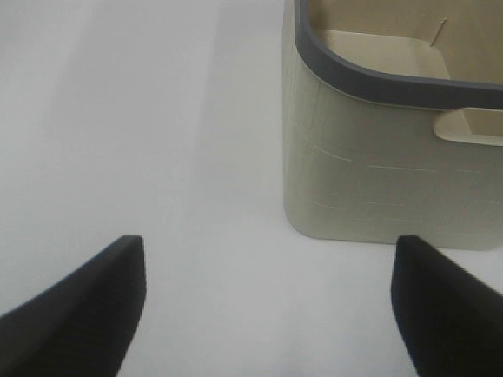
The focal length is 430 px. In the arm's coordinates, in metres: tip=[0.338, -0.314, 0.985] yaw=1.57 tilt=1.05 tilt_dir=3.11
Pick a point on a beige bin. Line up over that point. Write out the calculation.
Beige bin: at (400, 178)
Spot straight below the gripper: below the picture
Offset right in the picture: about 0.105 m
Offset up in the picture: about 0.127 m
Picture right, in the arm's axes = (cos(yaw), sin(yaw)) = (cos(1.57), sin(1.57)) = (0.001, 1.000)
Picture up, in the arm's axes = (-sin(yaw), cos(yaw)) = (-1.000, 0.001)
Move = offset right * picture right + offset up * picture up = 0.105 * (0.001, 1.000) + 0.127 * (-1.000, 0.001) = (-0.127, 0.105) m
Goal = tip + move = (0.338, -0.314) + (-0.127, 0.105) = (0.211, -0.209) m
Distance to move = sqrt((-0.127)^2 + 0.105^2) = 0.165 m
Lined up before moving (within 0.02 m)? 0.165 >= 0.02, so no
